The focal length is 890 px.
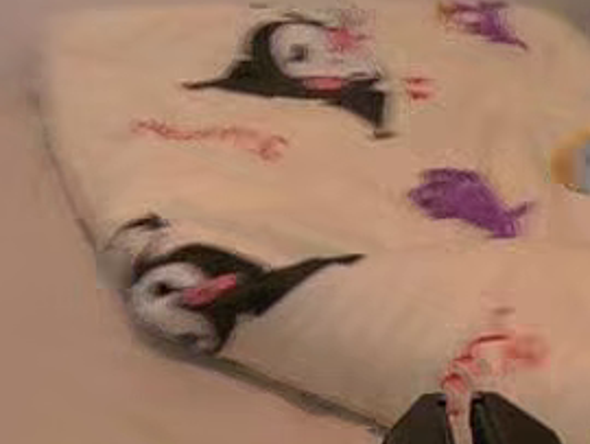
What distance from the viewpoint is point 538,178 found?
833mm

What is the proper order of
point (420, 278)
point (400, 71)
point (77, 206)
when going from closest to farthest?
point (420, 278)
point (77, 206)
point (400, 71)

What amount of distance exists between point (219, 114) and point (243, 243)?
243mm

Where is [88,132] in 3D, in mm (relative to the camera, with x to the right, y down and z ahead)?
(-189, -81, 862)

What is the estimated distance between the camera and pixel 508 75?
39.44 inches

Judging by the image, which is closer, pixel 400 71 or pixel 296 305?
pixel 296 305

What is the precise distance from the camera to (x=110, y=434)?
58.1 cm

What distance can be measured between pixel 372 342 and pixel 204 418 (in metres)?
0.13

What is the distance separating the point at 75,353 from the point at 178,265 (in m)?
0.10

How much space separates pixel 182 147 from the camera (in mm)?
830

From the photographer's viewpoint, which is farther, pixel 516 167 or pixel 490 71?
pixel 490 71

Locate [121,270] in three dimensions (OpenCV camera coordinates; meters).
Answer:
(-0.131, 0.038, 0.696)

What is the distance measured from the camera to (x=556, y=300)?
0.58 m

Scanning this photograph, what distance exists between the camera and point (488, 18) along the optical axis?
1.10 meters

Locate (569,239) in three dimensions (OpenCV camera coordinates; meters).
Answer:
(0.237, 0.015, 0.748)

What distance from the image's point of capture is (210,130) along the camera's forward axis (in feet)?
2.83

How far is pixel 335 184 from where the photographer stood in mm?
799

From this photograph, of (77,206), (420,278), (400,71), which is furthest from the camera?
(400,71)

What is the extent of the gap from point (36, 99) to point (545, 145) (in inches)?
20.98

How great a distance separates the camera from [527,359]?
0.55m

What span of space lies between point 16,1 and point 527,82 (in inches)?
21.80

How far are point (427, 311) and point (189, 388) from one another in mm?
180

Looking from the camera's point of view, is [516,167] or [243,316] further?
[516,167]
